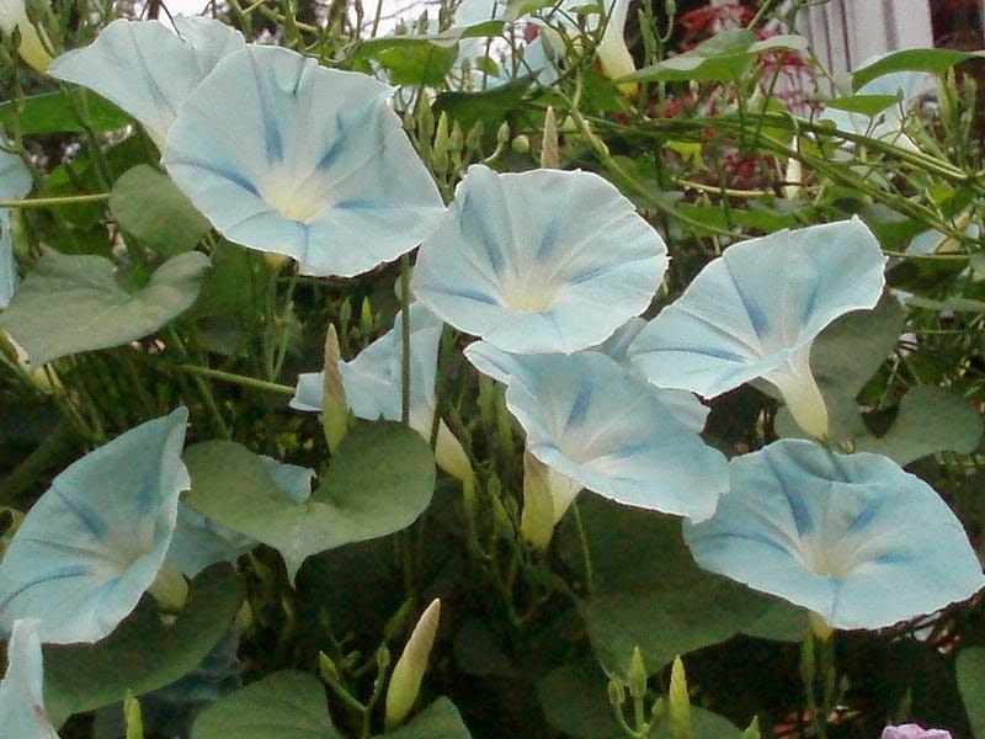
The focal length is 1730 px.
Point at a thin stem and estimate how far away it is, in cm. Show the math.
Position in the image: (405, 340)
Opposite edges: (405, 254), (405, 425)
Size in the image = 425 − 254 = 171 px
Physical size ≈ 4.9 cm
Distance from the camera = focal length × physical size / size in the image = 1730 × 4.9 / 171 = 49.6 cm
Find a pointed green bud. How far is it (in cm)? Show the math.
Position in the image: (411, 666)
Opposite edges: (388, 729), (437, 599)
Size in the image = √((437 − 388)² + (729 − 599)²) = 139 px
Physical size ≈ 3.7 cm
Distance from the camera = focal length × physical size / size in the image = 1730 × 3.7 / 139 = 46.1 cm
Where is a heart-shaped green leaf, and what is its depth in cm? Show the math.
Position in the image: (337, 505)
Opposite edges: (187, 503), (434, 480)
Size in the image = √((434 − 187)² + (503 − 480)²) = 248 px
Physical size ≈ 6.7 cm
Distance from the camera = focal length × physical size / size in the image = 1730 × 6.7 / 248 = 46.7 cm
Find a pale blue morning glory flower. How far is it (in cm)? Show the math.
Position in the image: (301, 164)
Opposite edges: (185, 102), (429, 230)
Size in the image = √((429 − 185)² + (230 − 102)²) = 276 px
Physical size ≈ 7.7 cm
Distance from the camera = focal length × physical size / size in the image = 1730 × 7.7 / 276 = 48.3 cm
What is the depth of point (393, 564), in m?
0.54
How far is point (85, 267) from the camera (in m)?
0.51
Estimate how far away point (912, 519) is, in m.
0.48
